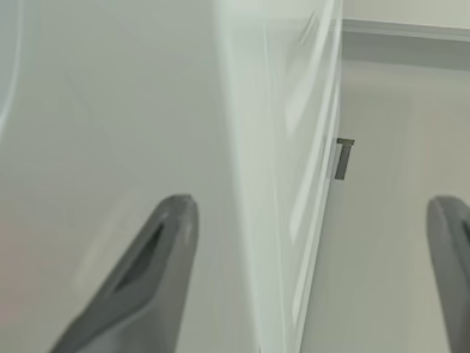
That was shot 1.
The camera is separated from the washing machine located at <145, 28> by 19.5 centimeters.
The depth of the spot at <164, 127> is 22.2 centimeters.
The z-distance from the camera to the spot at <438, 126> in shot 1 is 74.3 centimeters.
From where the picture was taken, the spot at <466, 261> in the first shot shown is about 8.7 centimeters away.
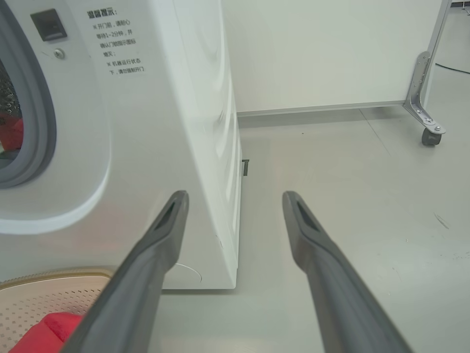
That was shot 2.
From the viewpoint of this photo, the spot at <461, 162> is 65.5 centimeters away.
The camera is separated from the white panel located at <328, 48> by 69.5 centimeters.
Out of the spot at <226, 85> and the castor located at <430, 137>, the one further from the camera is the castor located at <430, 137>.
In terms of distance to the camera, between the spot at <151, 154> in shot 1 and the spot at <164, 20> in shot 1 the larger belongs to the spot at <151, 154> in shot 1.
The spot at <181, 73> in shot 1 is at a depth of 20.4 centimeters.
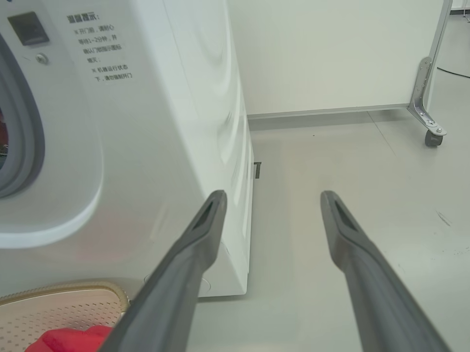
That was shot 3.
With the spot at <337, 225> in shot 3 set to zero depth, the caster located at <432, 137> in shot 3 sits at 56.9 centimeters.
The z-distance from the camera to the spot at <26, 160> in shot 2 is 25.7 centimeters.
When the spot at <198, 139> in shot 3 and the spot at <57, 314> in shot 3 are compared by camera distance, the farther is the spot at <57, 314> in shot 3.
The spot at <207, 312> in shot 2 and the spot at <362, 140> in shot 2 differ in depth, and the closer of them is the spot at <207, 312> in shot 2.
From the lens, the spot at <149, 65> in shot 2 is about 17.5 centimeters away.
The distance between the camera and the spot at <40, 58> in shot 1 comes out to 21.4 centimeters.
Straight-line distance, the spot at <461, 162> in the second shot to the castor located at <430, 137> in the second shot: 10.1 centimeters.
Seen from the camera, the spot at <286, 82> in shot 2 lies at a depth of 76.7 centimeters.
